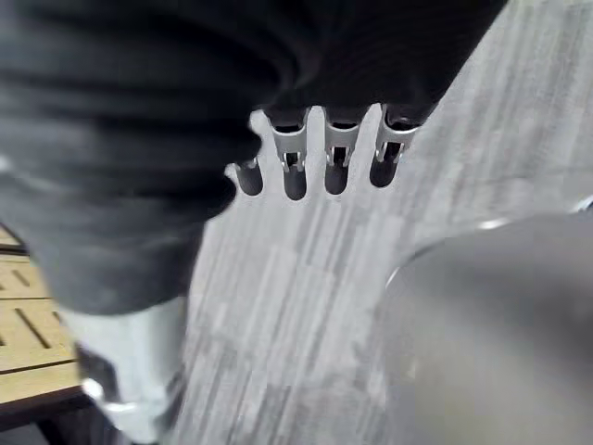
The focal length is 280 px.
[request] Estimate depth: the spot at pixel 167,314. (in centimetres) Format: JSON
[reply] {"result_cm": 7.1}
[request] In terms of depth, which comes first from the camera: the spot at pixel 166,275 or the spot at pixel 372,395? Format: JSON
[reply] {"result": "spot at pixel 166,275"}
[request] At what distance from the camera does the spot at pixel 535,74 appear in centimetres? Format: JSON
[reply] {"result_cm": 54.6}
[request] What's the z-distance of the spot at pixel 235,160 from the camera in centimetres? Format: JSON
[reply] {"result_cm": 6.1}
[request] Could you tell me how far apart the spot at pixel 166,275 and the spot at pixel 372,395 really are in centimetres? Format: JSON
[reply] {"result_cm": 69.0}
[request] which is deeper the spot at pixel 325,90 or the spot at pixel 526,33
Format: JSON
[reply] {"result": "spot at pixel 526,33"}
[request] What's the 3D distance the spot at pixel 167,314 to the spot at pixel 235,160 in centimetres? Format: JSON
[reply] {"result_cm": 4.3}
